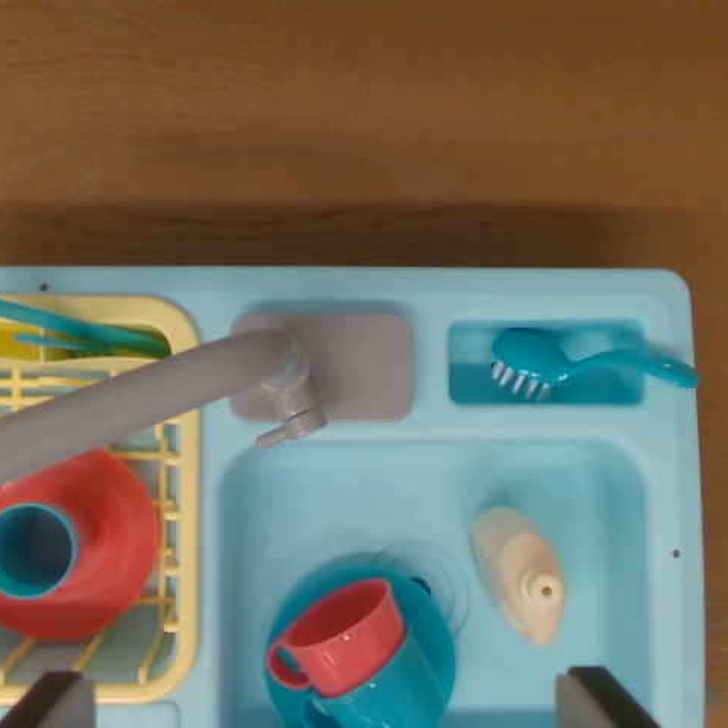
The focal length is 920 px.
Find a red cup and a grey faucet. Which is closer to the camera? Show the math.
Red cup: at (340, 639), depth ≈ 42.5 cm
Grey faucet: at (64, 434), depth ≈ 24.5 cm
Compare the depths: 24.5 < 42.5
Closer to the camera: grey faucet
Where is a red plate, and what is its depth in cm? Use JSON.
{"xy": [109, 525], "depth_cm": 46.6}
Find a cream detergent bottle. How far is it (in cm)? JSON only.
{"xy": [519, 571], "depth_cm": 40.2}
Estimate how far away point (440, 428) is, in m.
0.43
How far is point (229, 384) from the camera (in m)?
0.27
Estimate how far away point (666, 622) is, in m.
0.43
